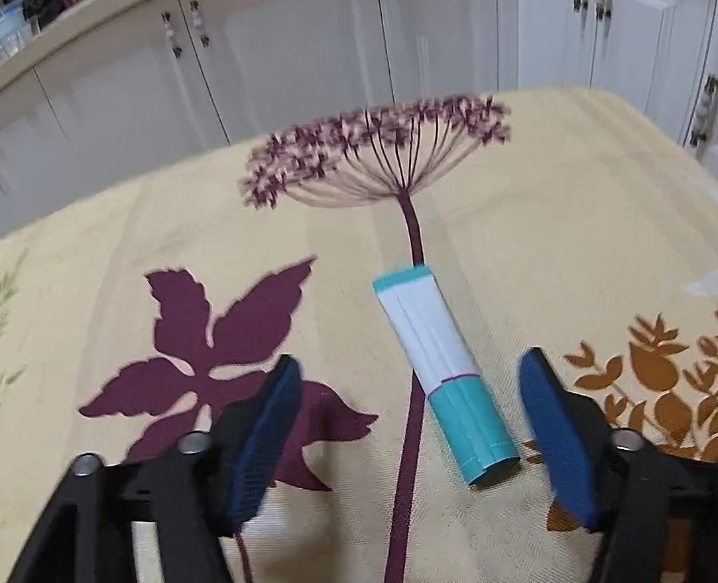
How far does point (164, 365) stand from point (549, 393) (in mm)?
150

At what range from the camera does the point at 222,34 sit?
744 millimetres

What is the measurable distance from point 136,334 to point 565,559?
0.196 metres

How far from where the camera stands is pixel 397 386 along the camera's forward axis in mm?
136

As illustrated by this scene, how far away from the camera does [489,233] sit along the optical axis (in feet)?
0.554

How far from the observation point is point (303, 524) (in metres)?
0.113

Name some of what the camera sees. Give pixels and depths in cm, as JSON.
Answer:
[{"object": "flowered tablecloth", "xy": [570, 212], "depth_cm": 16.6}]

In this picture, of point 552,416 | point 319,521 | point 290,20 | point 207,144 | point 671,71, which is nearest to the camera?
point 552,416

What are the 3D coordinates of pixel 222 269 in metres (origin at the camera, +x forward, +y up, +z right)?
(0.191, 0.010, -0.067)

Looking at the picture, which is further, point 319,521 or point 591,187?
point 591,187

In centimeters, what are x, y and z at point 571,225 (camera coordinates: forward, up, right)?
(16.1, 2.8, 9.4)

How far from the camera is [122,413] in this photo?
15.0 centimetres

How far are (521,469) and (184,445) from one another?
9.4 centimetres

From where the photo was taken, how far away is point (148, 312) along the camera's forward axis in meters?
0.184

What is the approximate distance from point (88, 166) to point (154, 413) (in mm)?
1075

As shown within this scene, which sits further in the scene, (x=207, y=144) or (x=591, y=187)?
(x=207, y=144)

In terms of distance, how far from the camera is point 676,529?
0.260 feet

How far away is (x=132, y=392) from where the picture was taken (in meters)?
0.156
